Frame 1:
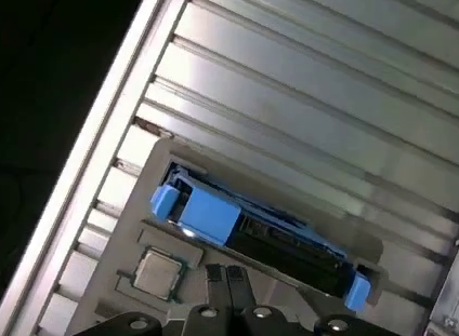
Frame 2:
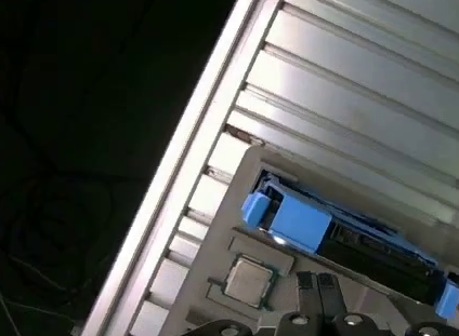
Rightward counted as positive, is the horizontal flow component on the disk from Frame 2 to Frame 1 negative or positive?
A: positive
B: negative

B: negative

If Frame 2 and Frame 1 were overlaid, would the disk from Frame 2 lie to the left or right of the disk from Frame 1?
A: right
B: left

A: right

